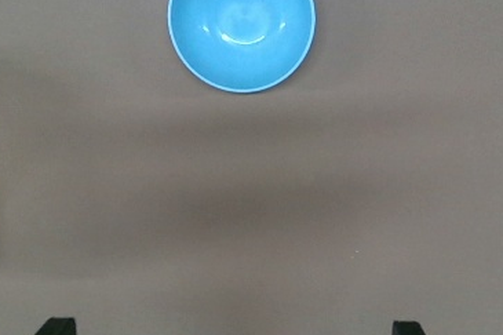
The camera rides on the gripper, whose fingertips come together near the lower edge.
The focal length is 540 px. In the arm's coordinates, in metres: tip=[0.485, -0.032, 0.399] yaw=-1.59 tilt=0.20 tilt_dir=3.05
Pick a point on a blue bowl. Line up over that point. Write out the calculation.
Blue bowl: pixel (240, 6)
Where the gripper would land: (263, 86)
Offset right in the image ≈ -0.022 m
Offset up in the image ≈ 0.074 m
Image right, in the arm's axes = (cos(yaw), sin(yaw)) = (cos(-1.59), sin(-1.59)) = (-0.019, -1.000)
Image up, in the arm's axes = (-sin(yaw), cos(yaw)) = (1.000, -0.019)
Move = offset right · image right + offset up · image up = -0.022 · (-0.019, -1.000) + 0.074 · (1.000, -0.019) = (0.074, 0.021) m
Goal = tip + move = (0.485, -0.032) + (0.074, 0.021) = (0.559, -0.011) m
Distance to move = √(0.074² + 0.021²) = 0.077 m
Lined up before the move (within 0.02 m)? 0.077 ≥ 0.02, so no
